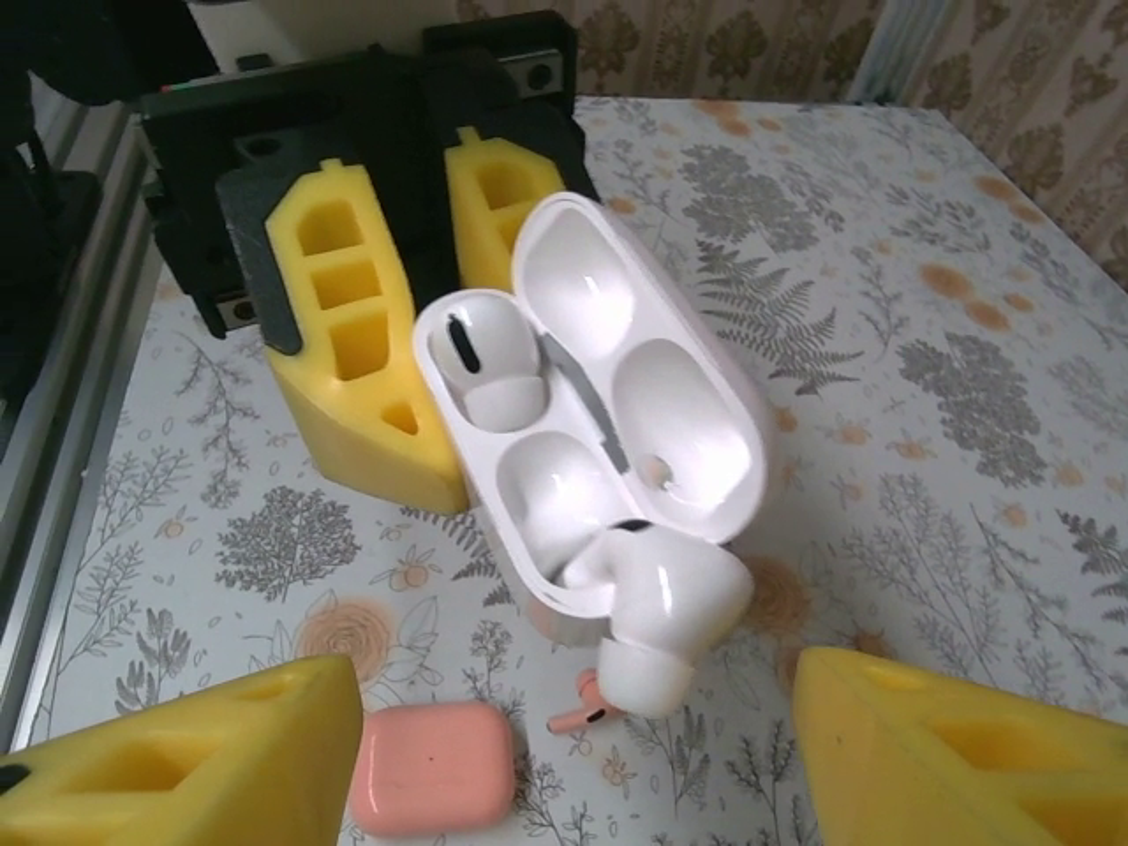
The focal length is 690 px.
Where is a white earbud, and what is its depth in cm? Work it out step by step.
Location: (483, 344)
Opposite edges: (460, 299), (524, 426)
Size in pixels = sqrt((524 - 460)**2 + (426 - 299)**2) = 142 px
True size ~ 2.1 cm
Depth = focal length * true size / size in pixels = 690 * 2.1 / 142 = 10.2 cm
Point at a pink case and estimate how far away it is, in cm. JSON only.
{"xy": [432, 774], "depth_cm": 24.6}
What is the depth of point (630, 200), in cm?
53.7
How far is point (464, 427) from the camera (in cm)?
10.3
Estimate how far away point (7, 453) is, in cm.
33.4
